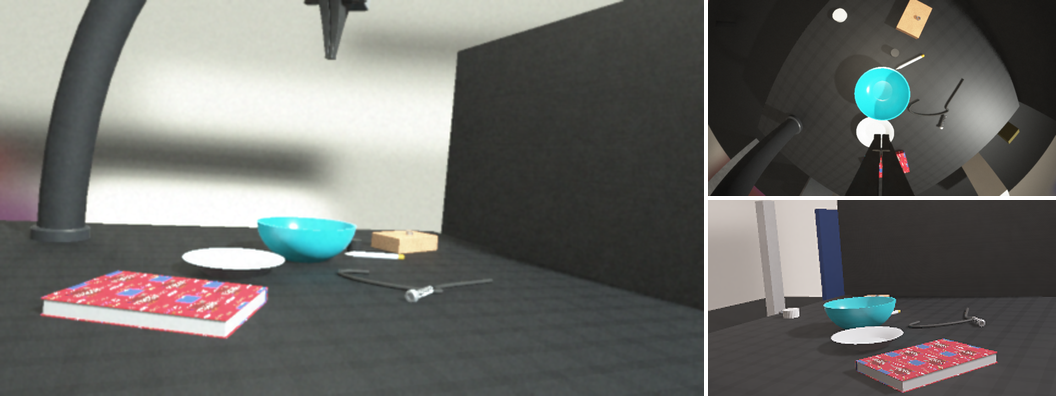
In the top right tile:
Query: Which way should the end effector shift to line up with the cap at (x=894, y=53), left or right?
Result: right
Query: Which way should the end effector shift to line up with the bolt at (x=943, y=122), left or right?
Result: right
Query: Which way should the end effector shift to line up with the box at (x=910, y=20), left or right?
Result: right
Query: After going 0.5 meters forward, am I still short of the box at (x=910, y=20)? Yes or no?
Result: no
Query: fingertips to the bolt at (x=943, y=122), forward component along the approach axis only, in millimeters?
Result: 325 millimeters
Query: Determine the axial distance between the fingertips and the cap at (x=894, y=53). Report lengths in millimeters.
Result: 317 millimeters
